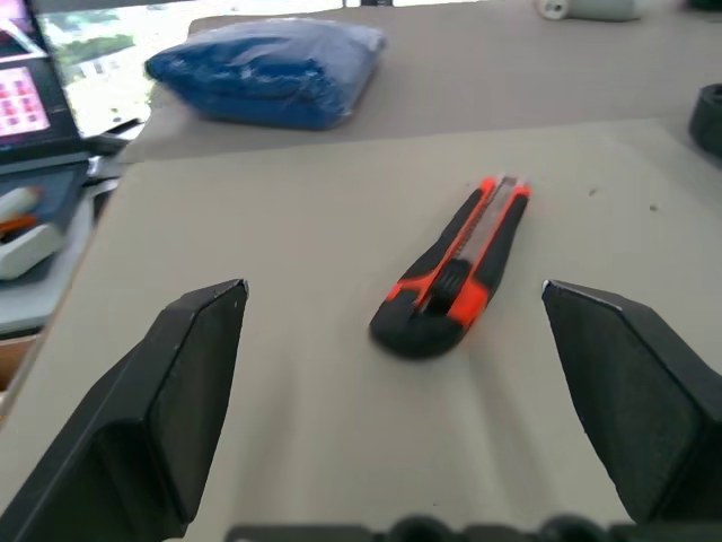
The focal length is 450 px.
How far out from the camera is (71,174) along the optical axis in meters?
0.606

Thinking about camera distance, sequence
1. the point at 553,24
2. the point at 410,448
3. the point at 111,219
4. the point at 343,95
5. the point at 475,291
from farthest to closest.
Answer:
the point at 553,24 > the point at 343,95 > the point at 111,219 > the point at 475,291 > the point at 410,448

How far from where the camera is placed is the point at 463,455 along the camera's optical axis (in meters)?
0.149

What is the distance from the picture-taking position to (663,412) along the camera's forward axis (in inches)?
2.54

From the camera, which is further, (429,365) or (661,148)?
(661,148)

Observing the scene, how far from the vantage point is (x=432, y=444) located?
0.499 ft

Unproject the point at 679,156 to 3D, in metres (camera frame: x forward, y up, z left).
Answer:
(0.283, 0.074, -0.205)

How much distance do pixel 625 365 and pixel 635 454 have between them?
0.014 m

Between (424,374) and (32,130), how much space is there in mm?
656

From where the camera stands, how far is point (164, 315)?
7.6 cm

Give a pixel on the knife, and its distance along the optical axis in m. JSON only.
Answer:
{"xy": [457, 270], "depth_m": 0.197}

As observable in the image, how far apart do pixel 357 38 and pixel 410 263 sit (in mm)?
252

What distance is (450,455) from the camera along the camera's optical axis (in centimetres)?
14.9

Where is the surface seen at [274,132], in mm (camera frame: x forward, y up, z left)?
(347, 108, 65)

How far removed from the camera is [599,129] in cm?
31.6

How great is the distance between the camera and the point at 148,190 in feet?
0.960

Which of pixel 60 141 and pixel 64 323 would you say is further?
pixel 60 141
